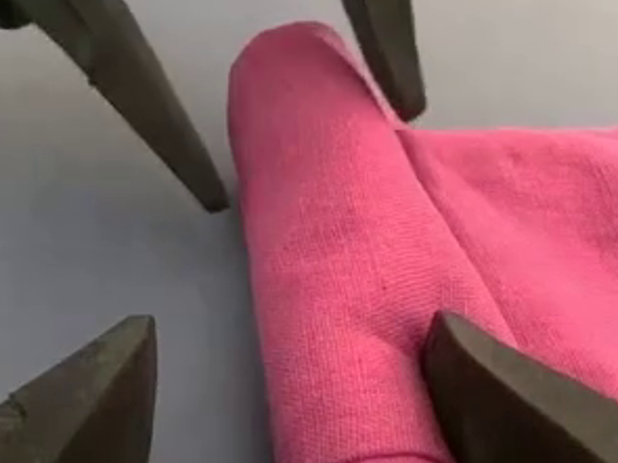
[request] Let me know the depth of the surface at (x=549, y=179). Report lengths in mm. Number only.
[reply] 164
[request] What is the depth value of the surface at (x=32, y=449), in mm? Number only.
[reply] 60
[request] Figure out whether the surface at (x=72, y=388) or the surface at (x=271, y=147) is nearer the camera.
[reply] surface at (x=72, y=388)
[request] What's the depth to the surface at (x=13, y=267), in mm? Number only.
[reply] 139
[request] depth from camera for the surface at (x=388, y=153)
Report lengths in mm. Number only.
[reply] 136
